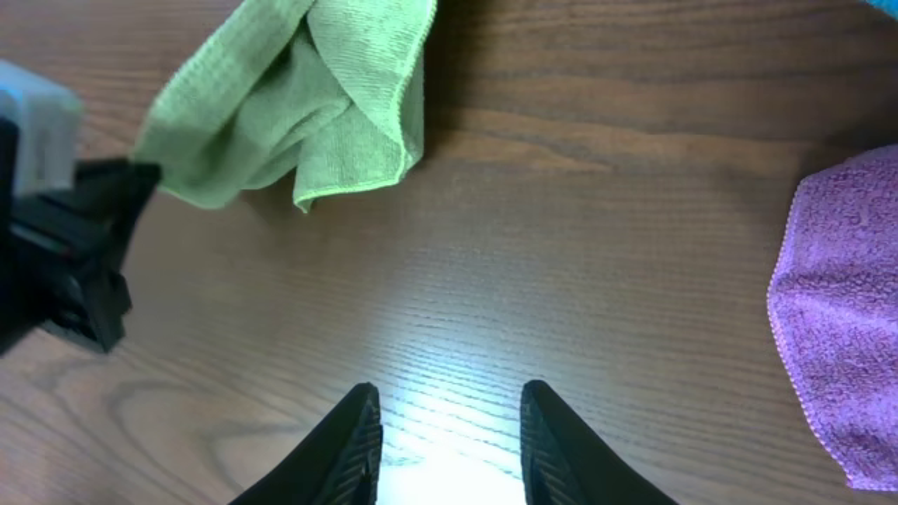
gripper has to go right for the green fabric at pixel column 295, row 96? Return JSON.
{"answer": false}

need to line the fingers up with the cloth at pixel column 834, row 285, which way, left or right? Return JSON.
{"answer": "right"}

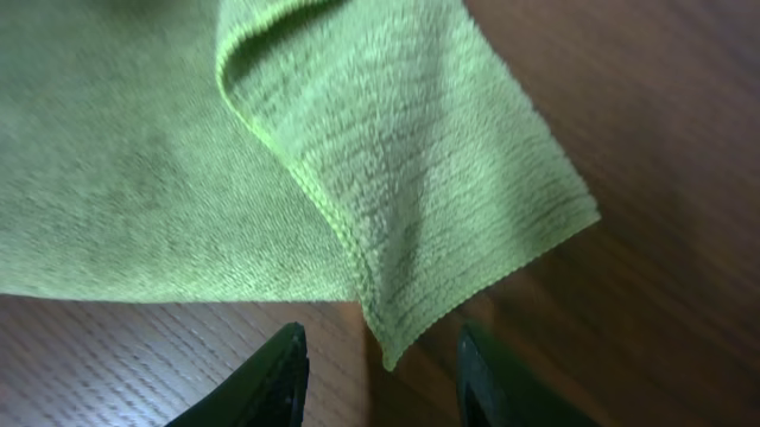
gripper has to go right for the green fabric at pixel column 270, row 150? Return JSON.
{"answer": false}

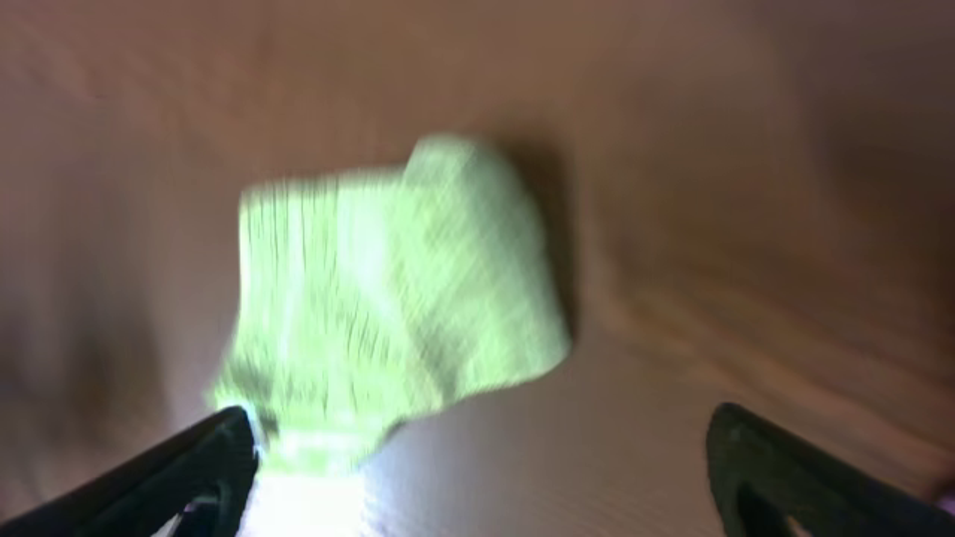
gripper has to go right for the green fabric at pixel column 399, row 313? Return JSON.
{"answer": false}

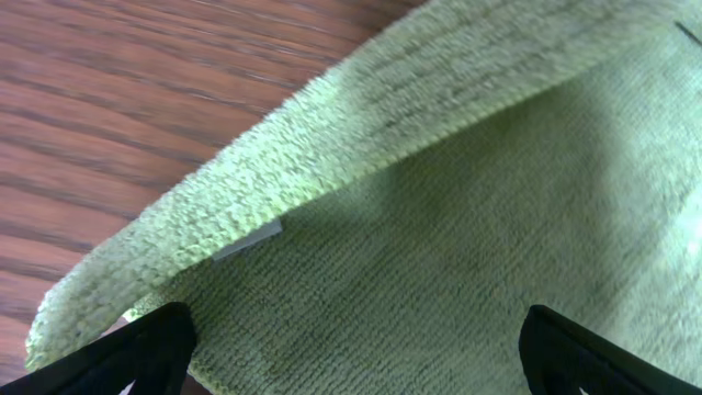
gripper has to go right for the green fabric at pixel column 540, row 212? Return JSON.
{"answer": true}

